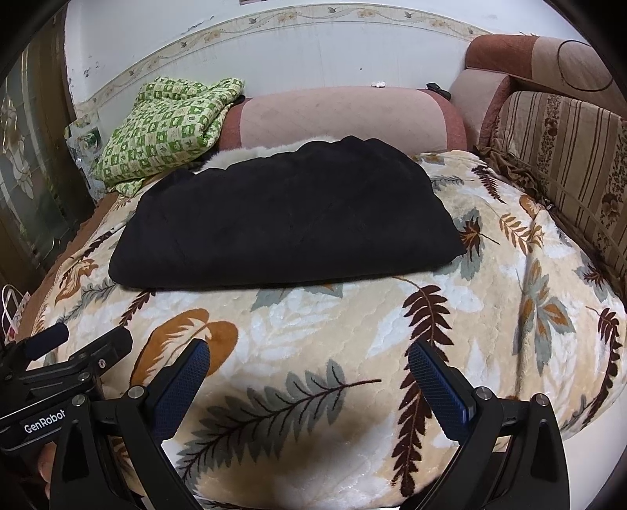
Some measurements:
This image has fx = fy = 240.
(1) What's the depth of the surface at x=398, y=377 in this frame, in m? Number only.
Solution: 0.190
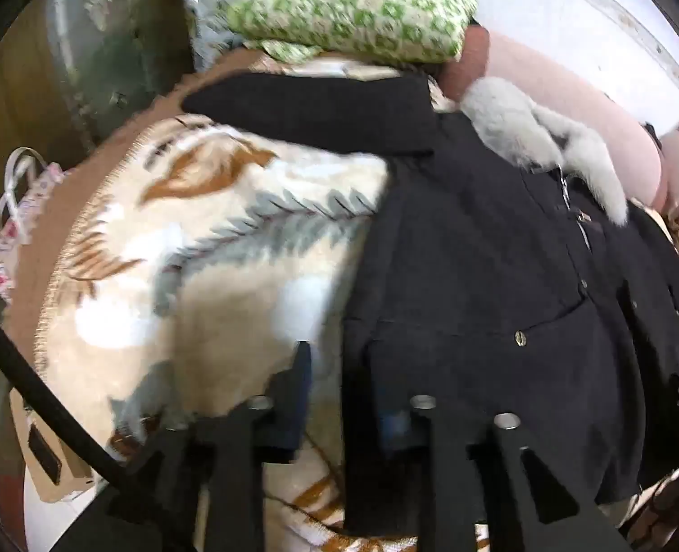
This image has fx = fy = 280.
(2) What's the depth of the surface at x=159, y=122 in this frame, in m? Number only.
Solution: 0.310
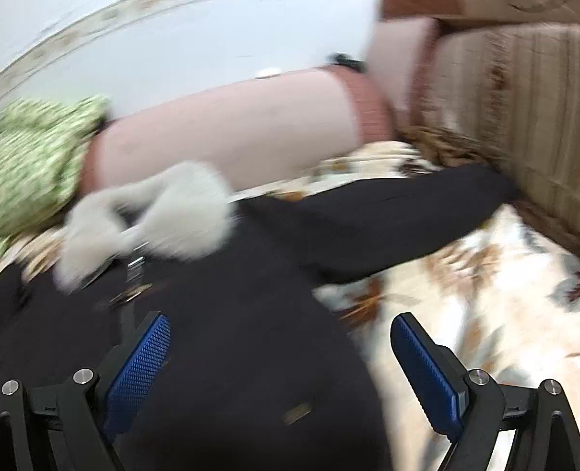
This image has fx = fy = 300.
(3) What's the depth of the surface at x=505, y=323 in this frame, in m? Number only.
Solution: 0.250
